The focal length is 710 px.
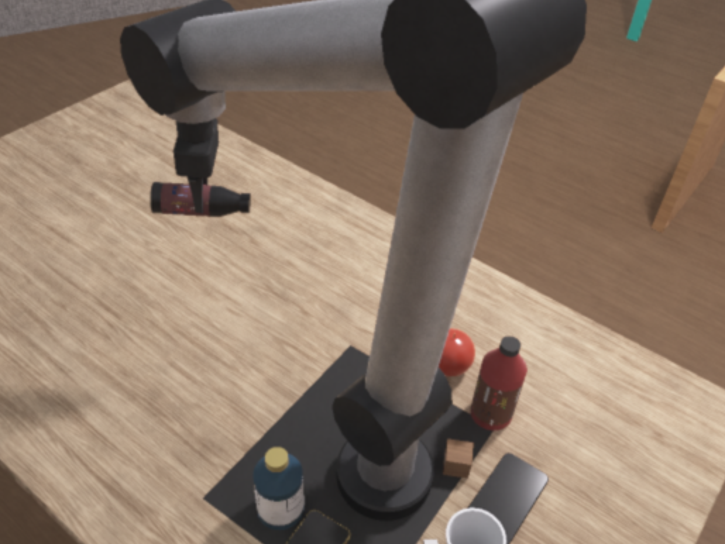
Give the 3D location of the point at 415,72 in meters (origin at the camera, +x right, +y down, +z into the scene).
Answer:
(0.040, -0.152, 0.542)

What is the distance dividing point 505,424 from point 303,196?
68.8 cm

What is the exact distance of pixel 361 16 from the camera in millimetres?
595

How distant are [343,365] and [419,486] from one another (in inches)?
10.77

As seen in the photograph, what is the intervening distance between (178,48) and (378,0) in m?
0.314

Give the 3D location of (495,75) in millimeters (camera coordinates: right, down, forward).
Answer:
(92, -136, 490)

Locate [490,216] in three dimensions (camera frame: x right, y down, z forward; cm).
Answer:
(45.2, -19.7, 251.5)

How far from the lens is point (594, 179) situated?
270.0 cm

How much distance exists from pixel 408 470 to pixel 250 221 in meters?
0.689

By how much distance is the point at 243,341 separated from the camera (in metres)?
1.255

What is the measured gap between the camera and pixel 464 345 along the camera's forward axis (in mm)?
1175

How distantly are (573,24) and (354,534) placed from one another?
0.749 m

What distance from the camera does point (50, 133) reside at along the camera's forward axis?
1695mm

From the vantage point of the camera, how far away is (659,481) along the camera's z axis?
1087 mm

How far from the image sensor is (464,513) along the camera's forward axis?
3.083 ft

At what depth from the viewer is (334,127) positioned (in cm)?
288.8

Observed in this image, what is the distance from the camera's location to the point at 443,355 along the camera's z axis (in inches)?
46.03

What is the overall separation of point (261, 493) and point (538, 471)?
1.389 ft
